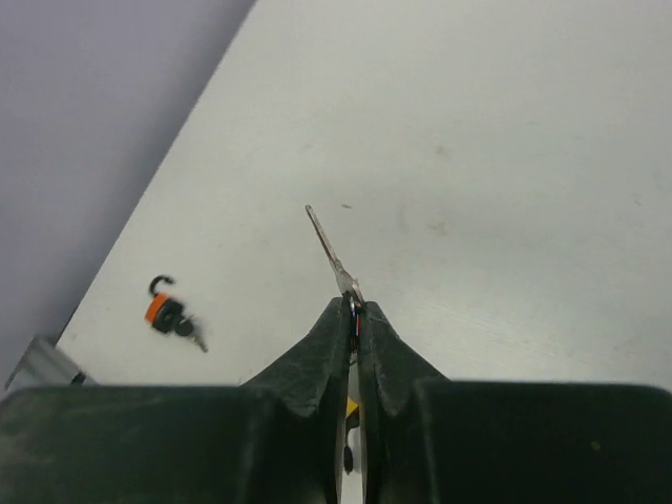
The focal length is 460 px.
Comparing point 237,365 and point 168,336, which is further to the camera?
point 168,336

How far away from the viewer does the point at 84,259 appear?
2.558 feet

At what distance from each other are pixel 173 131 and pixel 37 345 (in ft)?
1.373

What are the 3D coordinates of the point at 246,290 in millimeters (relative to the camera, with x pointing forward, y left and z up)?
(585, 112, -48)

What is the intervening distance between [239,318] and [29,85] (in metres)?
0.445

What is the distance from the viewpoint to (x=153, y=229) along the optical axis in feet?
2.374

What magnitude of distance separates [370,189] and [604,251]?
0.866 feet

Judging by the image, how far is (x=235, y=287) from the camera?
0.595 meters

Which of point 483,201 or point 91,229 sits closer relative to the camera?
point 483,201

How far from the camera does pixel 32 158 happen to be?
0.677 m

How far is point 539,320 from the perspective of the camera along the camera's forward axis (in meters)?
0.403

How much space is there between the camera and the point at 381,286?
0.493 meters

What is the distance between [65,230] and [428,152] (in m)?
0.584

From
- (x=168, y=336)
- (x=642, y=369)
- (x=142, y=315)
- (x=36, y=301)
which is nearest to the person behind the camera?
(x=642, y=369)

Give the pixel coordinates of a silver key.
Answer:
(330, 253)

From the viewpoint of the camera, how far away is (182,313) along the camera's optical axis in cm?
61.0

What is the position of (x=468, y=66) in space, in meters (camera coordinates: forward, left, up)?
(0.550, -0.164, 0.228)

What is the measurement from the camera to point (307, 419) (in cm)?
4.4
